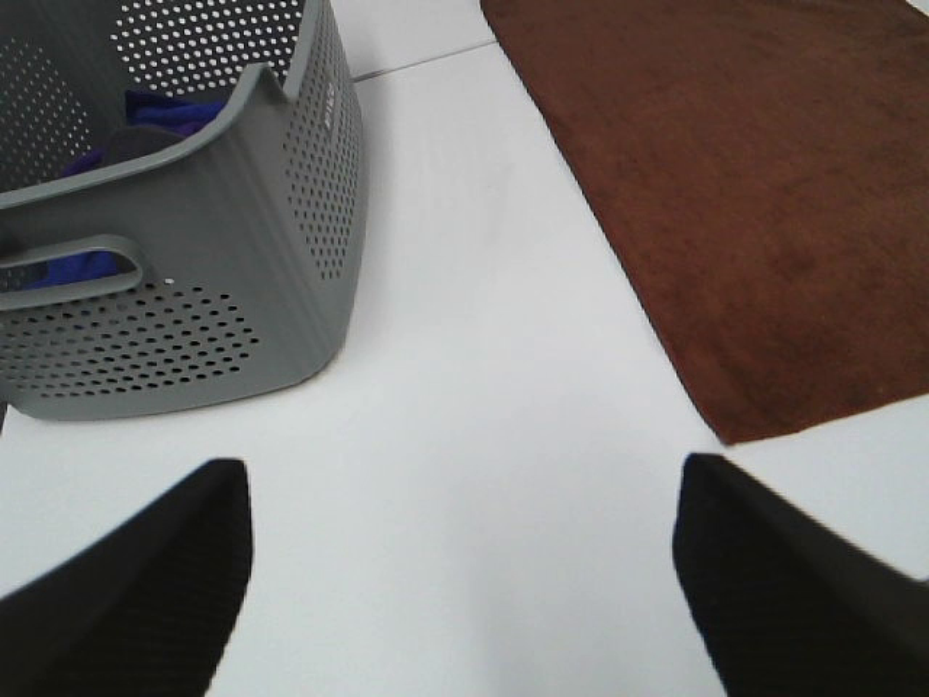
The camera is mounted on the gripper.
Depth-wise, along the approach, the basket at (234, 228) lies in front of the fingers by 10.0 inches.
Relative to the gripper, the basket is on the left.
